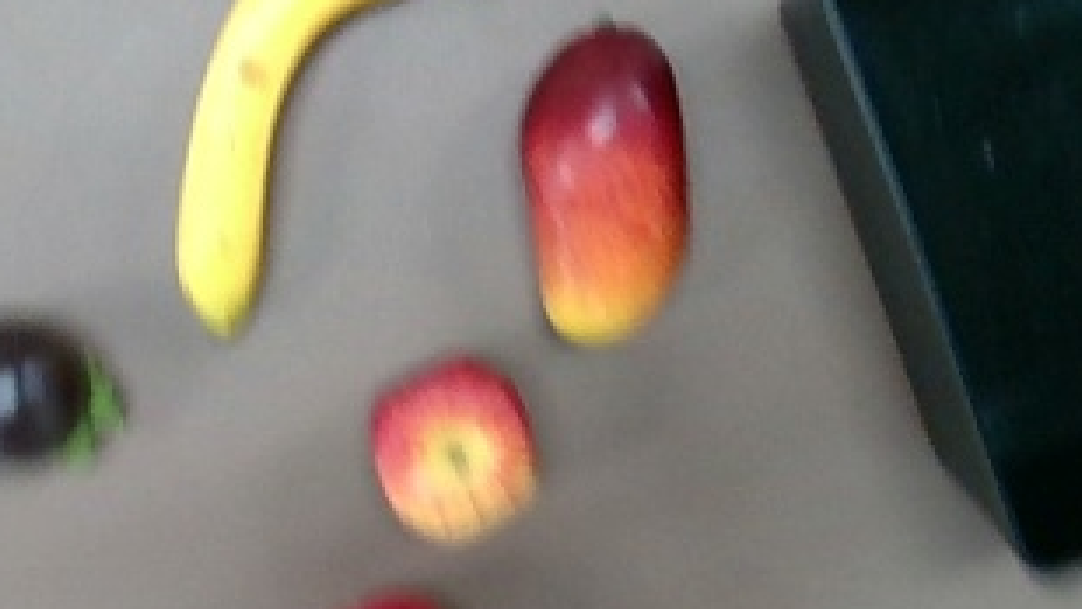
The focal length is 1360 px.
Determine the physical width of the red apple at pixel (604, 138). 5.9 cm
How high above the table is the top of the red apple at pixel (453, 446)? 6.5 cm
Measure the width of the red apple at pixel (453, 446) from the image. 6.2 cm
